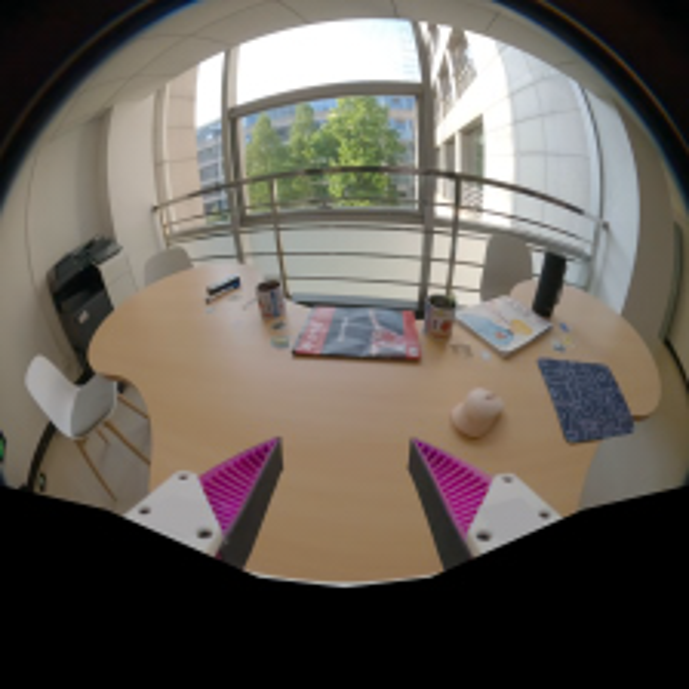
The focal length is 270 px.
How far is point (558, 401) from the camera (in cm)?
42.6
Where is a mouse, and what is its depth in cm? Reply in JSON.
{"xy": [478, 410], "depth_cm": 39.8}
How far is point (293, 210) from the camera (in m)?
1.859
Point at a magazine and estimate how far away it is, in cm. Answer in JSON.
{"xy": [358, 330], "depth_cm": 66.0}
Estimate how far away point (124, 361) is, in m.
0.604
